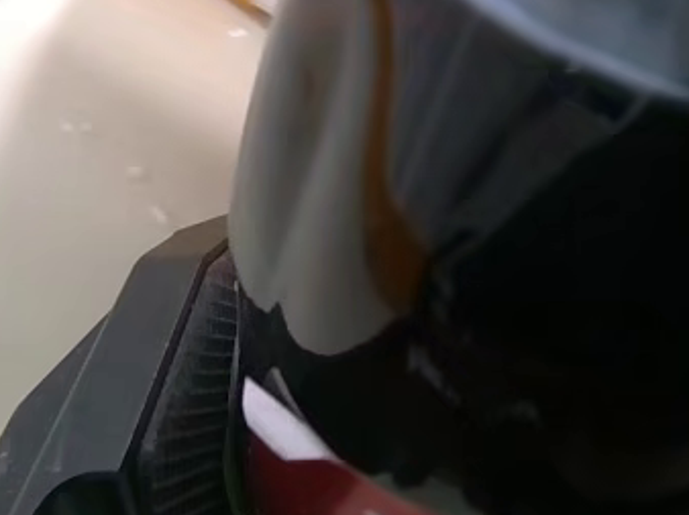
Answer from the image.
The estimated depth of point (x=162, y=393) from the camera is 7 cm.
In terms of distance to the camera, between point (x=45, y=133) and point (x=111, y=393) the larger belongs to point (x=45, y=133).
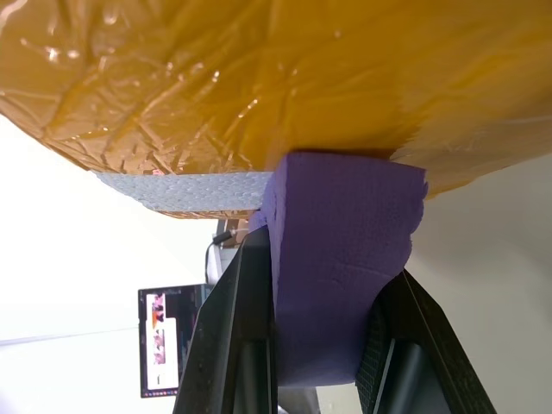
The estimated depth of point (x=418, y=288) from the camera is 7 cm.
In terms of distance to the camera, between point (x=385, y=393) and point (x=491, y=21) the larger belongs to point (x=385, y=393).
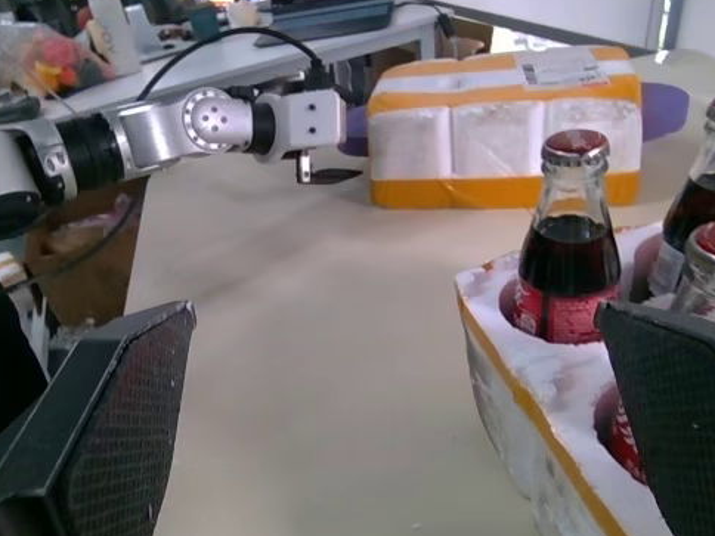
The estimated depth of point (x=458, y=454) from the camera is 35 cm.
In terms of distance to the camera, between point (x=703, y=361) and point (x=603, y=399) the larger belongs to point (x=603, y=399).
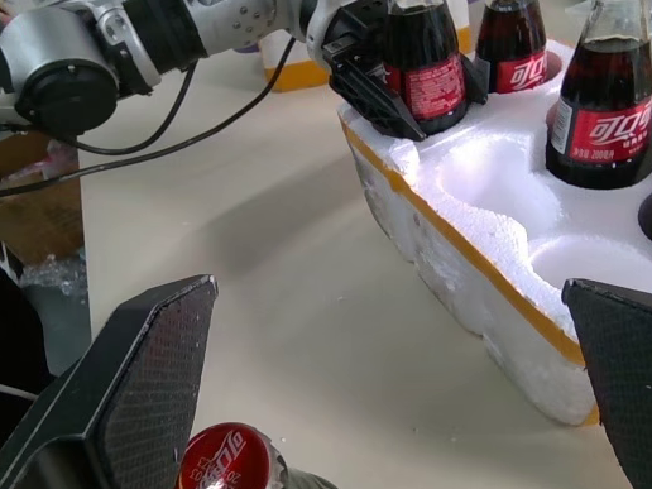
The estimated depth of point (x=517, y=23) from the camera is 33 cm.
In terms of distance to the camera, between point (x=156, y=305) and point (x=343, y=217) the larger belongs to point (x=343, y=217).
